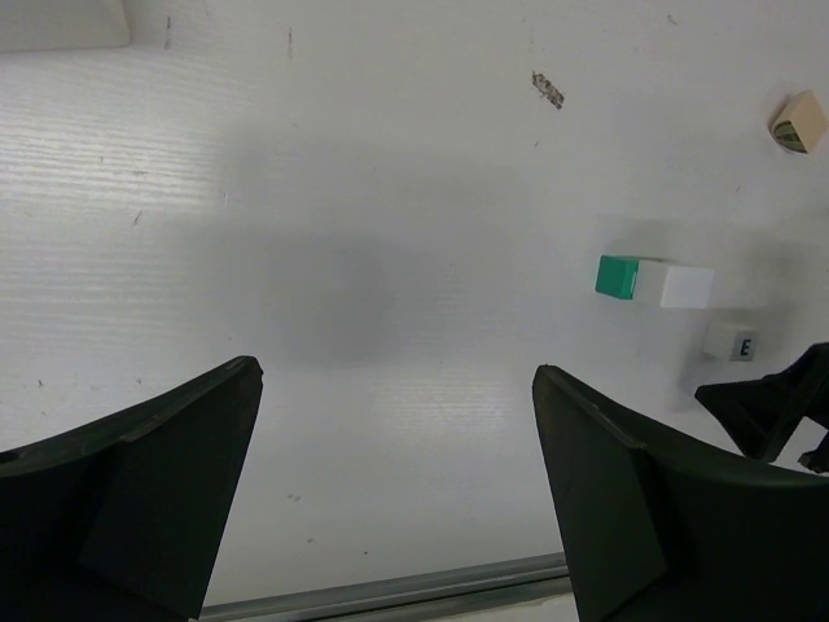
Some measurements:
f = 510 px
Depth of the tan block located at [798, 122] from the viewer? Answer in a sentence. The range from the camera to the tan block located at [798, 122] is 40.6 cm.
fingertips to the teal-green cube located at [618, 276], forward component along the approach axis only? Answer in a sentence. The axial distance from the jaws to the teal-green cube located at [618, 276] is 18.6 cm.
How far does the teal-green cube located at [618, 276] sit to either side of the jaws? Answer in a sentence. For the fingers to line up with the teal-green cube located at [618, 276], the hand should shift 15.9 cm right.
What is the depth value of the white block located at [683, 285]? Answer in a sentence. Measured from the camera, the white block located at [683, 285] is 35.9 cm away.
